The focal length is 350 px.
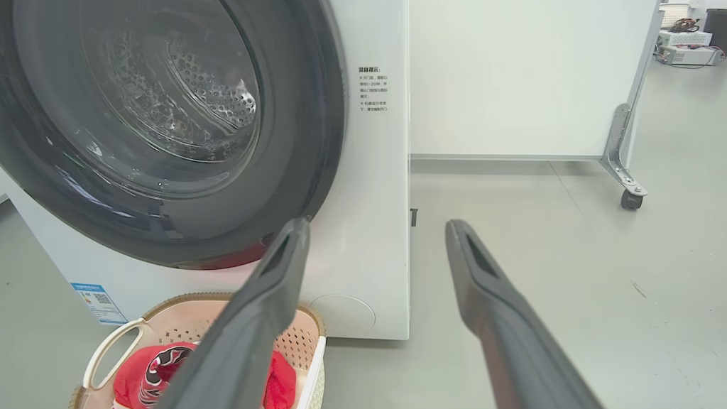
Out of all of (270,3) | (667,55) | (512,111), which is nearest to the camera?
(270,3)

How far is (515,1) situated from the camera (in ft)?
2.467

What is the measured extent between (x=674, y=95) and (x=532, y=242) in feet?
4.764

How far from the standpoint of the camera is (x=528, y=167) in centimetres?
104.6

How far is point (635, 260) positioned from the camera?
0.702 meters

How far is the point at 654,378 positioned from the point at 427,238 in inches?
17.58

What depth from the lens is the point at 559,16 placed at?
75.8 centimetres

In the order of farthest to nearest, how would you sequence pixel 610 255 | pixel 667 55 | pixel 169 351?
pixel 667 55 → pixel 610 255 → pixel 169 351

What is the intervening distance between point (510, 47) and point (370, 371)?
0.765 m

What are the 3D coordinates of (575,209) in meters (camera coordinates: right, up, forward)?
(0.529, -0.012, 0.860)

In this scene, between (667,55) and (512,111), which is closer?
(512,111)

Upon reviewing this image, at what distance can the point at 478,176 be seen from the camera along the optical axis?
1.029m

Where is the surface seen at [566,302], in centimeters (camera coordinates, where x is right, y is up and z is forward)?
(36.6, -17.8, 62.4)

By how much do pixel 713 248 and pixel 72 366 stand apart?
1.255m

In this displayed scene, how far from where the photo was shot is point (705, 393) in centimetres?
47.0

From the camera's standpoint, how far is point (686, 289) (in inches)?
24.74

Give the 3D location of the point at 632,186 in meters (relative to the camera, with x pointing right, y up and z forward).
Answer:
(0.656, 0.044, 0.830)

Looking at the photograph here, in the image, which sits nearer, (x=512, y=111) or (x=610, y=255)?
(x=610, y=255)

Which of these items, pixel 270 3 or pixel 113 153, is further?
pixel 113 153

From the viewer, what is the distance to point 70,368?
56.6 cm

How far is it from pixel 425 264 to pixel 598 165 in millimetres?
697

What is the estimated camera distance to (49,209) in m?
0.420

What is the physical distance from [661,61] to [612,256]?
217.9 centimetres
